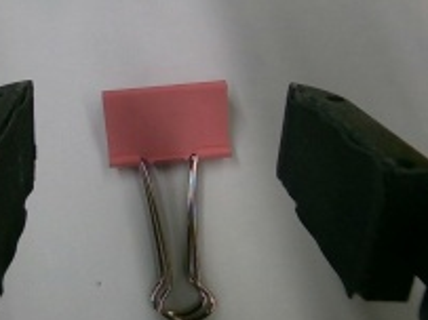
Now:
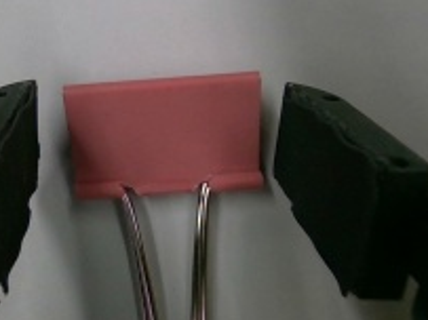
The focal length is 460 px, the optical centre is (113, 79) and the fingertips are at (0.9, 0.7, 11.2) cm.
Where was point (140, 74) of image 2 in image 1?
[148, 84]
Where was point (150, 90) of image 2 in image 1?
[156, 91]
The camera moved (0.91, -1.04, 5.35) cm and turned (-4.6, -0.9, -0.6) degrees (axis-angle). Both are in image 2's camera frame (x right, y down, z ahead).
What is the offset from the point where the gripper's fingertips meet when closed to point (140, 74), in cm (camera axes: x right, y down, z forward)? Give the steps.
In image 1: (148, 84)
Lens distortion: small
Corrected for the turn = (148, 84) rotated by (4.6, 0.9, 0.6) degrees = (156, 47)
Parallax in y = 47 − 74 = -27 px
Pixels from centre = 47 − 79 = -32 px
Depth = (focal length × move down − pixels from centre × move ahead) / parallax = (460 × (-1.04) − (-32) × 5.35) / (-27) = (-478.4 − (-171.2)) / (-27) = -307.2 / (-27) = 11.4 cm
Right of the camera = (x − centre x) × depth / focal length = (140 − 113) × 11.4 / 460 = 0.7 cm
Down from the camera = (y − centre y) × depth / focal length = (74 − 79) × 11.4 / 460 = -0.1 cm
From the fingertips = (right, down, depth) − fingertips = (0.7, -0.1, 11.4) − (0.9, 0.7, 11.2) = (-0.2, -0.8, 0.2) cm
Between the fingers? yes
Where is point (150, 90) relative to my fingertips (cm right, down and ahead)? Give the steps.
In image 1: (156, 91)
Lens distortion: small
Corrected for the turn = (156, 91) rotated by (4.6, 0.9, 0.6) degrees = (163, 55)
Parallax in y = 55 − 90 = -35 px
Pixels from centre = 55 − 79 = -24 px
Depth = (focal length × move down − pixels from centre × move ahead) / parallax = (460 × (-1.04) − (-24) × 5.35) / (-35) = (-478.4 − (-128.4)) / (-35) = -350 / (-35) = 10.0 cm
Right of the camera = (x − centre x) × depth / focal length = (150 − 113) × 10.0 / 460 = 0.8 cm
Down from the camera = (y − centre y) × depth / focal length = (90 − 79) × 10.0 / 460 = 0.2 cm
From the fingertips = (right, down, depth) − fingertips = (0.8, 0.2, 10.0) − (0.9, 0.7, 11.2) = (-0.1, -0.5, -1.2) cm
Between the fingers? yes
